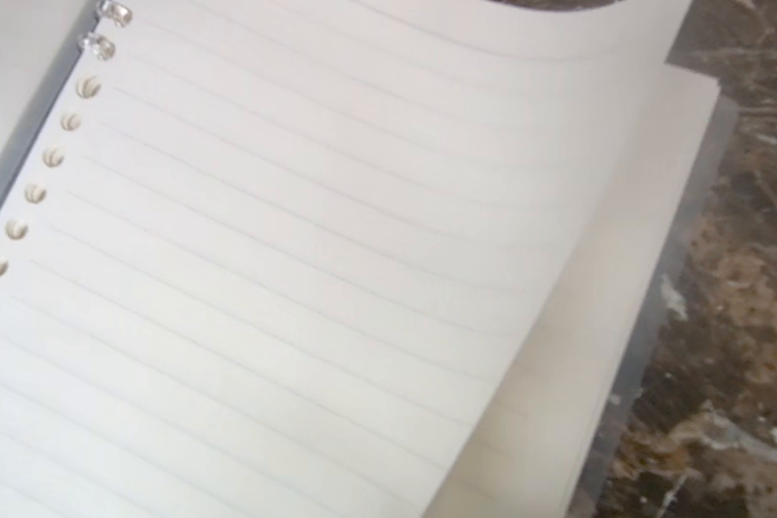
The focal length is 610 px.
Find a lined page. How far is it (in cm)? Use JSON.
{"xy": [318, 181], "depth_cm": 15.1}
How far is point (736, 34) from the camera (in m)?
0.150
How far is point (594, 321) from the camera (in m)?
0.139
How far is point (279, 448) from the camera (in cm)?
13.9
